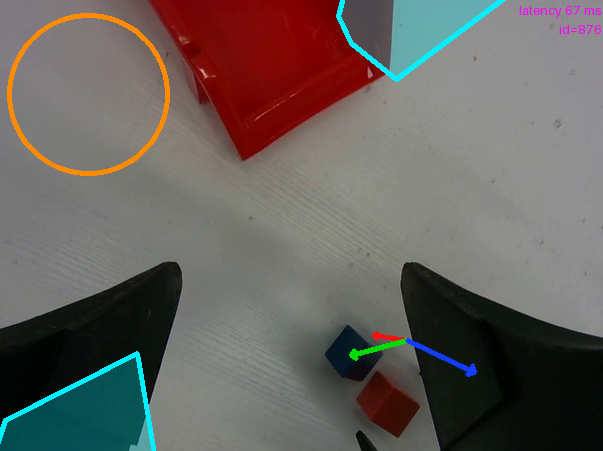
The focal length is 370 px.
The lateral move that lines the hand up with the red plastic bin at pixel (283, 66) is 0.008 m to the left.
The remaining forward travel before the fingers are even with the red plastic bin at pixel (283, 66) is 0.177 m.
